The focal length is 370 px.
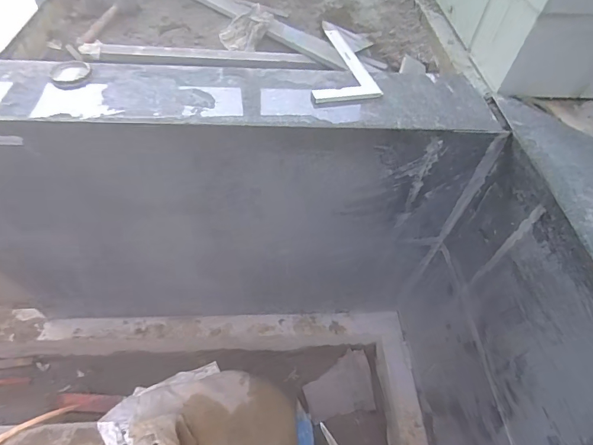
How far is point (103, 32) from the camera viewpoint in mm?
1232

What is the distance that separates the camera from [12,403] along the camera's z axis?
64.04 inches

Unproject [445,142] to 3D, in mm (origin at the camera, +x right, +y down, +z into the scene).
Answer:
(343, -183, 854)

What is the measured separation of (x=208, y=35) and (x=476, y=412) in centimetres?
140.5

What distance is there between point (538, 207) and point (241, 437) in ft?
3.705

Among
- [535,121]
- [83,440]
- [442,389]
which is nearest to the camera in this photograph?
[535,121]

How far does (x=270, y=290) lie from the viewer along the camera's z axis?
4.907 ft

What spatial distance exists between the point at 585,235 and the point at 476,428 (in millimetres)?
636

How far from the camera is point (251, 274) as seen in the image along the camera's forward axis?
1.397 m

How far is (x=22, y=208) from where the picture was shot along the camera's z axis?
1138mm

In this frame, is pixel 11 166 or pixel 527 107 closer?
pixel 527 107

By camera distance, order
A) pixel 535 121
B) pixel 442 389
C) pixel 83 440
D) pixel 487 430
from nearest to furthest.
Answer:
pixel 535 121, pixel 487 430, pixel 442 389, pixel 83 440

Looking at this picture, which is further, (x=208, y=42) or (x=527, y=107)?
(x=208, y=42)

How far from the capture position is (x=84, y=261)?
1.387 m

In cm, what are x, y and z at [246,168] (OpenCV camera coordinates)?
(-13.0, -13.9, 97.4)

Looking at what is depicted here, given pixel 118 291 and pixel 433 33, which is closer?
pixel 433 33

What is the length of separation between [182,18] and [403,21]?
2.602 feet

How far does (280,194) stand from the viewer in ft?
3.342

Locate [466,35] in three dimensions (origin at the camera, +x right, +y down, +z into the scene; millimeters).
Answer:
(525, -576, 1146)

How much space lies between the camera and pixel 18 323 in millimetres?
1579

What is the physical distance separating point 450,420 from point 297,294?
68.4 cm

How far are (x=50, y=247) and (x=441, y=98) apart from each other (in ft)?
4.330

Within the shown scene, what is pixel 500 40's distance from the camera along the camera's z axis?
102.4 centimetres
